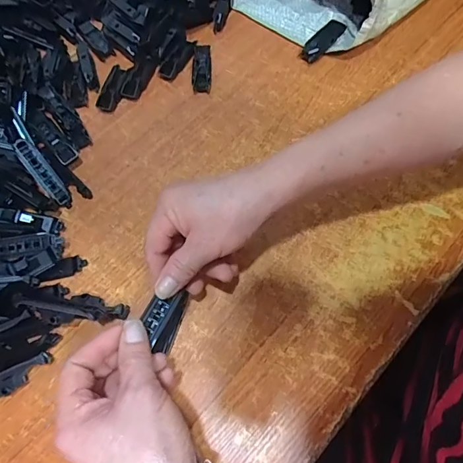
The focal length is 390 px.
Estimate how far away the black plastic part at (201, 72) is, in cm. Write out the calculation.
Opposite edges: (201, 45), (201, 93)
True span ~ 5.8 cm
Span in pixels = 93 - 45 = 48 px
Distance from the camera = focal length * true span / span in pixels = 390 * 5.8 / 48 = 47.1 cm
